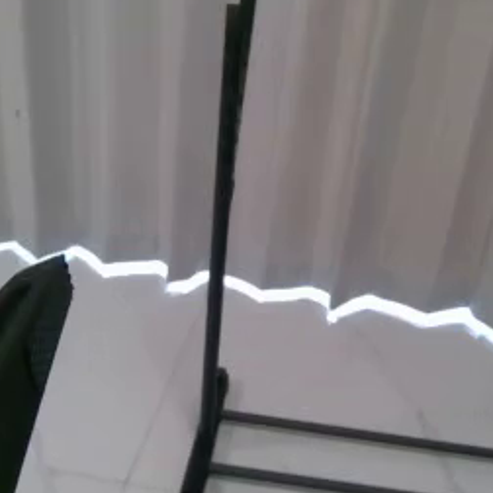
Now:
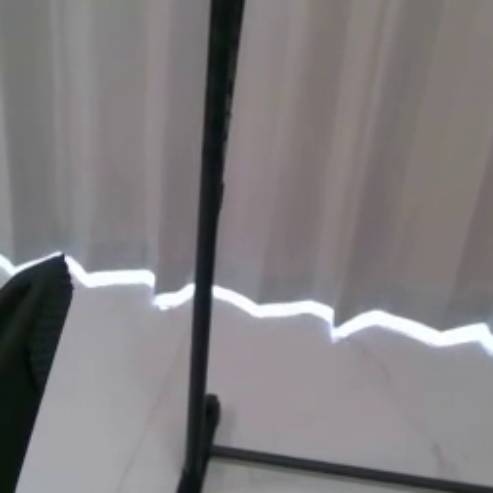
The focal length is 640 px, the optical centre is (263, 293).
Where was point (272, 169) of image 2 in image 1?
[273, 167]
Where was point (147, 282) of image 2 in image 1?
[159, 272]
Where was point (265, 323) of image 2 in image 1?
[267, 307]
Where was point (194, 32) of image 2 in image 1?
[203, 44]
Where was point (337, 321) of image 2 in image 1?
[333, 305]
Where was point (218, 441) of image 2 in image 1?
[228, 406]
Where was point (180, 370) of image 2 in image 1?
[194, 347]
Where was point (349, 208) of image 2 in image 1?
[343, 202]
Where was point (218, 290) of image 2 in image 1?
[226, 277]
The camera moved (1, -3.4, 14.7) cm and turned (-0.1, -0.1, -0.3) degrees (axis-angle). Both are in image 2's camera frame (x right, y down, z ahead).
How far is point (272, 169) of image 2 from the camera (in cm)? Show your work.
Same point in image 1: (273, 167)
Lens distortion: small
With the camera's turn undone = (273, 167) rotated by (0.1, 0.1, 0.3) degrees = (275, 166)
Shift in x = 275 − 272 = 3 px, too small to triangulate
Depth by eye ≈ 138.9 cm
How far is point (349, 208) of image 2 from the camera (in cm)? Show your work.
Same point in image 1: (343, 202)
Lens distortion: small
With the camera's turn undone = (343, 202) rotated by (0.1, 0.1, 0.3) degrees = (345, 201)
Shift in y = 201 − 208 = -7 px, too small to triangulate
Depth by eye ≈ 139.9 cm
